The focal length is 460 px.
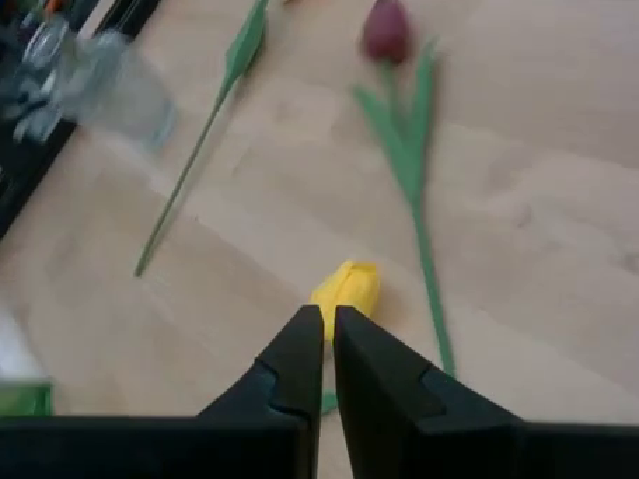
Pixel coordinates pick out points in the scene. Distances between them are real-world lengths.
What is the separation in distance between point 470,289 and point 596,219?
0.067 metres

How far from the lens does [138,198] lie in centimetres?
42.3

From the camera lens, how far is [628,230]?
0.711 feet

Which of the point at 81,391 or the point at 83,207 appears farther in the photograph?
the point at 83,207

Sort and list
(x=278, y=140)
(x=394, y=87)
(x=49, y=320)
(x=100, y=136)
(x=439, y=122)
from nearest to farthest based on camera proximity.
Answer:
(x=439, y=122)
(x=394, y=87)
(x=278, y=140)
(x=49, y=320)
(x=100, y=136)

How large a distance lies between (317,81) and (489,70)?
0.430 feet

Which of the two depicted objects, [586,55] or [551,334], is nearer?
[551,334]

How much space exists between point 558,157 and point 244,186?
21.4 cm

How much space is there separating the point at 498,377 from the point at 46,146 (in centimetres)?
56.3

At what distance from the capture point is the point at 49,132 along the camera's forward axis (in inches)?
21.19

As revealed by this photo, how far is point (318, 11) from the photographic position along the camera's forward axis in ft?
1.286

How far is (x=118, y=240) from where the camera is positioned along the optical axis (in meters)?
0.414

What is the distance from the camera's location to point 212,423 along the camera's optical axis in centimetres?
3.4

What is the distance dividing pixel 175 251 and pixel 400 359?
319mm

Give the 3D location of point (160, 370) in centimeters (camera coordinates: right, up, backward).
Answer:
(-11.8, -9.7, -32.5)

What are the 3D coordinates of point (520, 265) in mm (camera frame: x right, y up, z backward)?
(100, -13, -234)

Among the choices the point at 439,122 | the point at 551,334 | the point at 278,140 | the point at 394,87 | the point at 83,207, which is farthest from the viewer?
the point at 83,207

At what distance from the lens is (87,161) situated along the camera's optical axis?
0.503 meters

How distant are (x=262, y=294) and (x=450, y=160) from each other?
147 mm

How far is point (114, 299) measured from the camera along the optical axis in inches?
15.08

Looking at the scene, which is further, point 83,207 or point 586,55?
point 83,207

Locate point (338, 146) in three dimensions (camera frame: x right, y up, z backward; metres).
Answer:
(0.013, 0.066, -0.323)

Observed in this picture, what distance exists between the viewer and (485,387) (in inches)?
8.64
